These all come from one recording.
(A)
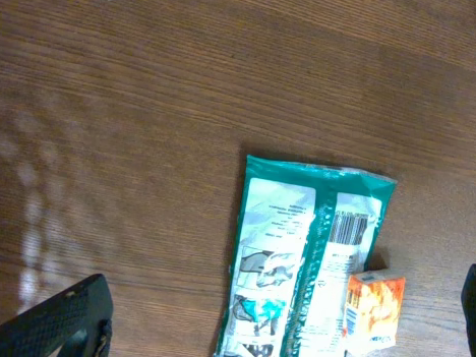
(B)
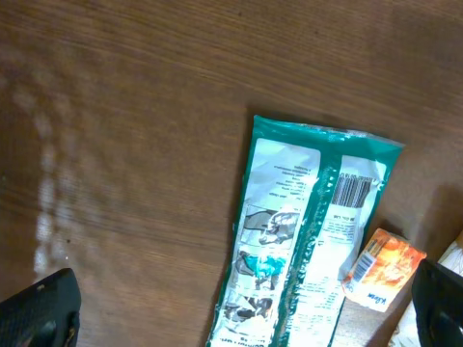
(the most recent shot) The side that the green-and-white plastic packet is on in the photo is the right.
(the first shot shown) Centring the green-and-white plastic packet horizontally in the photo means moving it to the left.
